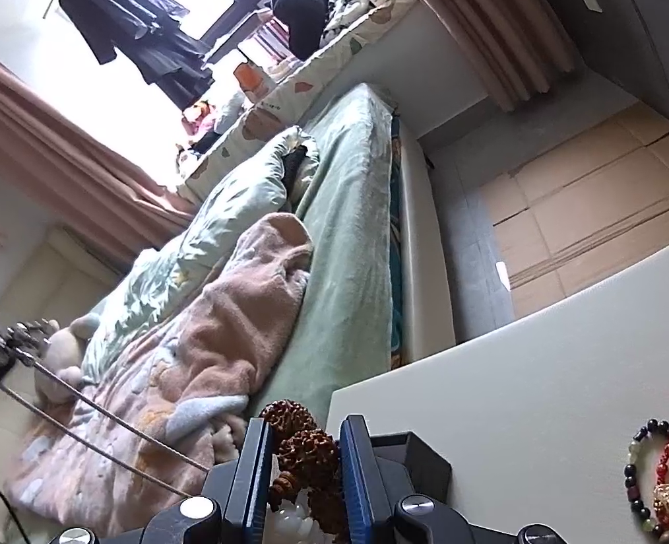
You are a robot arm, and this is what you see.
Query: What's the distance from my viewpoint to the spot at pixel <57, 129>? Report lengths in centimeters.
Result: 167 centimeters
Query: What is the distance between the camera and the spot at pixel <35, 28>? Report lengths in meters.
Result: 1.78 meters
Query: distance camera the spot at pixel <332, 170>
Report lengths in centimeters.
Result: 94 centimeters
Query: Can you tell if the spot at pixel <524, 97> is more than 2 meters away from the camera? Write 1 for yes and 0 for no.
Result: 0
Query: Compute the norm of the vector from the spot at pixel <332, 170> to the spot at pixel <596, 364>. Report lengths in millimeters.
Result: 793 millimeters
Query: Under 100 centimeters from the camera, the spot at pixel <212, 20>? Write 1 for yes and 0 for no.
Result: 0
